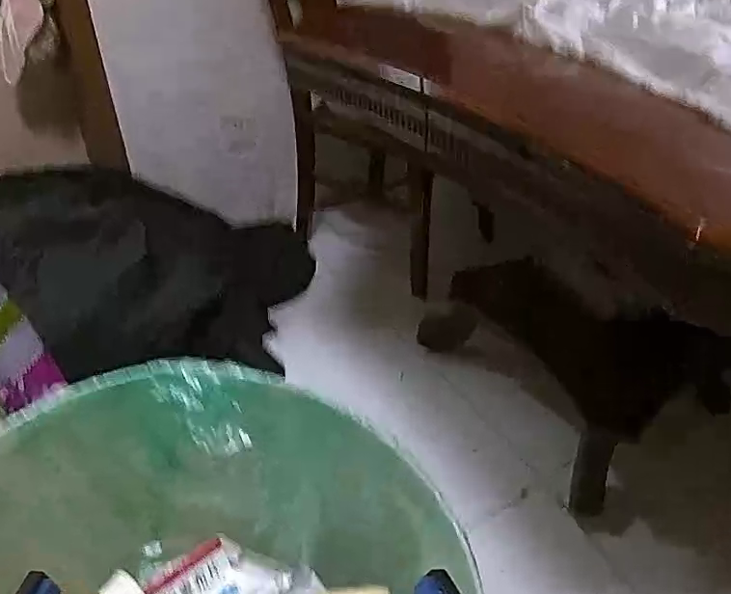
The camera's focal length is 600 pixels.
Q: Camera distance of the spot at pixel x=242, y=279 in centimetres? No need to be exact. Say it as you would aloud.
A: One hundred forty-three centimetres.
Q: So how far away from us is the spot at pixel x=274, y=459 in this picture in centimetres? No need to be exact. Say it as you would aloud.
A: Twenty-six centimetres.
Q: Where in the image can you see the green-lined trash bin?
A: x=144, y=433
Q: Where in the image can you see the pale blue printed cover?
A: Can't see any pale blue printed cover.
